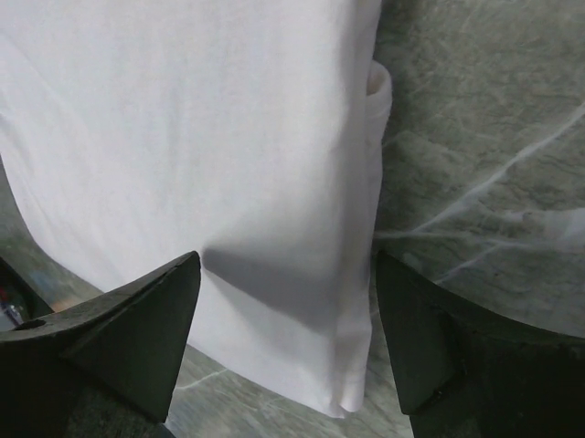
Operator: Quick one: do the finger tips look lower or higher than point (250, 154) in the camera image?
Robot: lower
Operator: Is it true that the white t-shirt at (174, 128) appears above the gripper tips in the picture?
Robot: yes
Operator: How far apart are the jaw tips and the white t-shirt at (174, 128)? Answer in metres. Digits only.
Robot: 0.070
